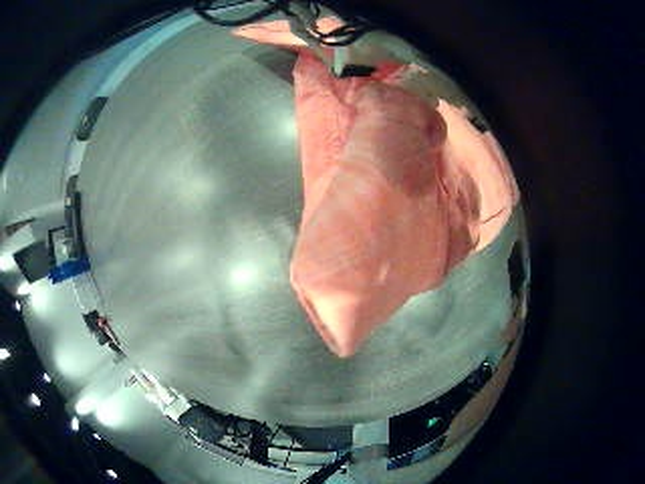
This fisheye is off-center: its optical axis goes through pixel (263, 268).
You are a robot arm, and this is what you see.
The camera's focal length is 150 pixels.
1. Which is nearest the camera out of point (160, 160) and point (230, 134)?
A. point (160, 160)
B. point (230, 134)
B. point (230, 134)
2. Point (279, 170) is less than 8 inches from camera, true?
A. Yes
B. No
A. Yes
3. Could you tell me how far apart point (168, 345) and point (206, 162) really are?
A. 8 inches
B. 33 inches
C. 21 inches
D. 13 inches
D. 13 inches
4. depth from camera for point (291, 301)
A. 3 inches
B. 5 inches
B. 5 inches
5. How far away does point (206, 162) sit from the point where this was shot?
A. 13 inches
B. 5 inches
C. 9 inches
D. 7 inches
B. 5 inches
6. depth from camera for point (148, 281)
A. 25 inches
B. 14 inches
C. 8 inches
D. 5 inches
C. 8 inches
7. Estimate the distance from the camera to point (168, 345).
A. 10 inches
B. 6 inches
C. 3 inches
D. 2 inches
A. 10 inches
